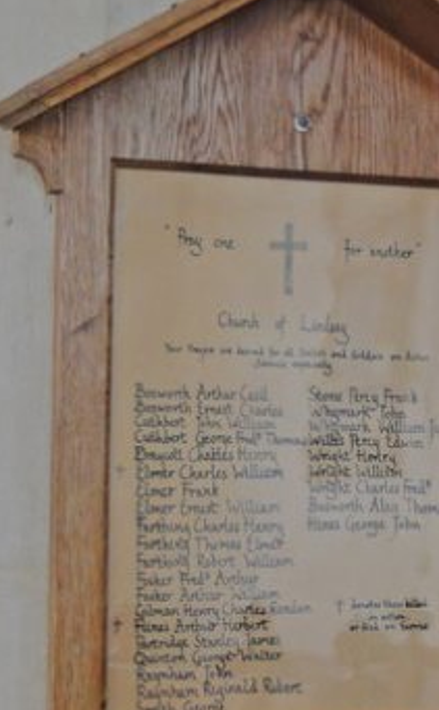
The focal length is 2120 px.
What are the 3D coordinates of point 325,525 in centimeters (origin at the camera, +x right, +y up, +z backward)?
(12, -20, -242)

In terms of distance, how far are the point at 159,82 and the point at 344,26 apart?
23 centimetres

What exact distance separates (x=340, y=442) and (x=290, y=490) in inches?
3.2

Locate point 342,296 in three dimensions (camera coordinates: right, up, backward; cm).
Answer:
(14, 7, -244)

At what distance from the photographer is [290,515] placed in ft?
7.93

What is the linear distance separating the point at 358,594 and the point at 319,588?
0.05 metres

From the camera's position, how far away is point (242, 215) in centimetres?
242

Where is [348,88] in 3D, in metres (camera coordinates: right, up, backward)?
(0.15, 0.31, -2.46)

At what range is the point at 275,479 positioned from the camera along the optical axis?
2413mm

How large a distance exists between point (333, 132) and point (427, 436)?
367 mm

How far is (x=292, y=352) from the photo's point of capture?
95.5 inches

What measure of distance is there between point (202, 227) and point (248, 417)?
22cm

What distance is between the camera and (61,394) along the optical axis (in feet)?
7.75

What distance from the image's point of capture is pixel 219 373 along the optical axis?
2.40 m

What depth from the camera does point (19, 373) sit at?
8.30 feet

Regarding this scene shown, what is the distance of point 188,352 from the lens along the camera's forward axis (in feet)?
7.86

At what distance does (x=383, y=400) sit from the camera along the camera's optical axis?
244 centimetres

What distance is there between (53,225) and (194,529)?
414 mm
